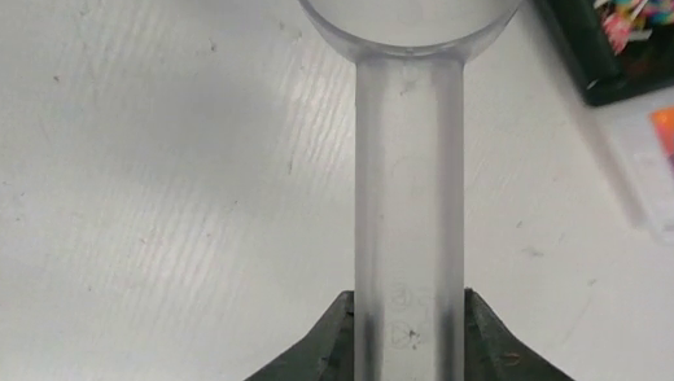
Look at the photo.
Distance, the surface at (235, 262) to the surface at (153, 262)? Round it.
Roughly 4 cm.
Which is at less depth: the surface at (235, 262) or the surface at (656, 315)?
The surface at (235, 262).
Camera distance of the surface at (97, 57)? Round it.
Roughly 29 cm.
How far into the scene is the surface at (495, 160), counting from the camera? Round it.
Roughly 34 cm.
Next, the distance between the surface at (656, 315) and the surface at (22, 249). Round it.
Roughly 43 cm.
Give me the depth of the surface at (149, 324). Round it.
Roughly 33 cm.
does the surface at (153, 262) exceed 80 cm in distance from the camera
No.
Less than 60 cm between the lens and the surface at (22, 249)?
Yes.
